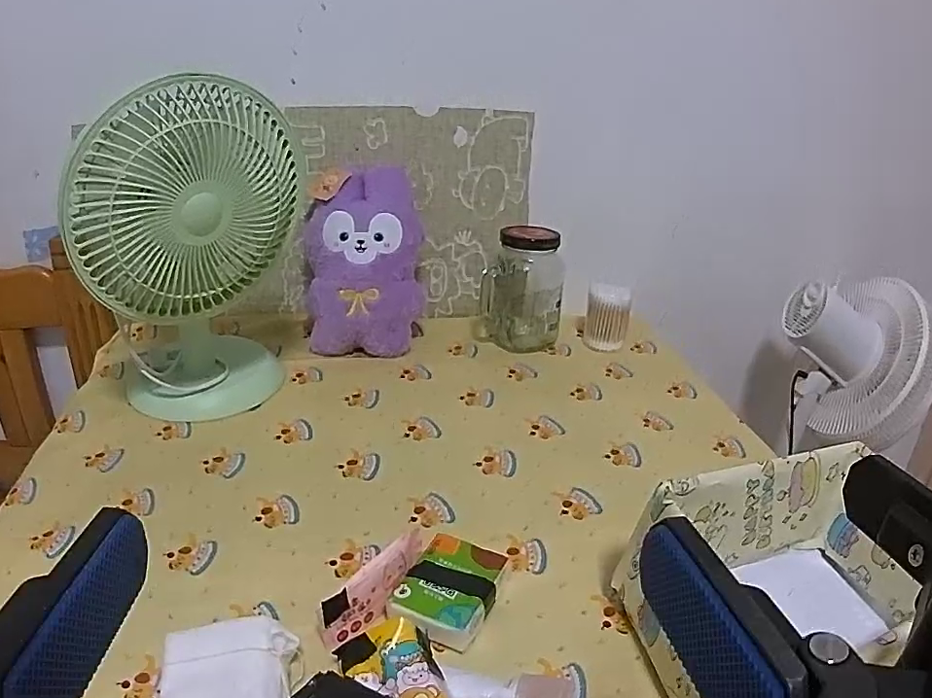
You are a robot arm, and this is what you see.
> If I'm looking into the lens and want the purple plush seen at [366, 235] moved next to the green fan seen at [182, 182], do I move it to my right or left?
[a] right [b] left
a
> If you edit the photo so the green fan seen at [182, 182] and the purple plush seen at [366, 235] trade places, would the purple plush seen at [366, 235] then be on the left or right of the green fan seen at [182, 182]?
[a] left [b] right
a
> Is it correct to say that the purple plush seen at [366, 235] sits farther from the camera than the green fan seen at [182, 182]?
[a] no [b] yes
b
